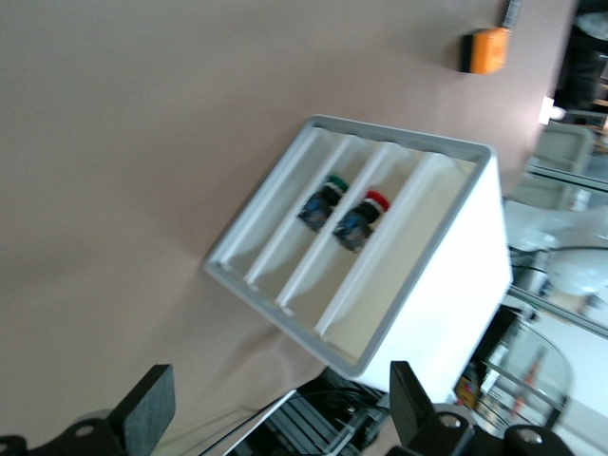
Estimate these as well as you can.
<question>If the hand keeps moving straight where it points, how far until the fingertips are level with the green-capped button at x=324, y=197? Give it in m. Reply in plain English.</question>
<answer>0.341 metres from the fingertips.</answer>
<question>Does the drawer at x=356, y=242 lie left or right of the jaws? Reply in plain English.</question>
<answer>Right!</answer>
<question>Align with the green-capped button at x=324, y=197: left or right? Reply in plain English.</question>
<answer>Hmm, right.</answer>
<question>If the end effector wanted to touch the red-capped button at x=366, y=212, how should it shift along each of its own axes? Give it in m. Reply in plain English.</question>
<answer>0.084 metres to the right, 0.061 metres up and 0.305 metres forward in the gripper frame.</answer>
